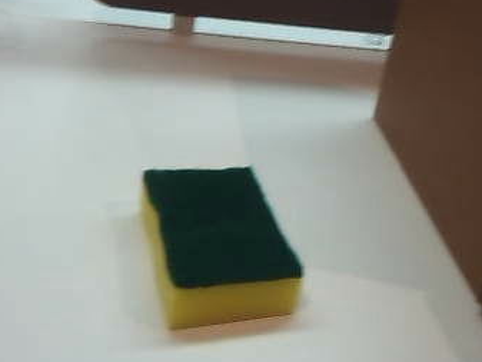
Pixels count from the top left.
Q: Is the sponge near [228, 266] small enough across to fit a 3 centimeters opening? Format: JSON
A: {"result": false}
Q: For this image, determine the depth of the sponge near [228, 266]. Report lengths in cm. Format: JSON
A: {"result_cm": 33.2}
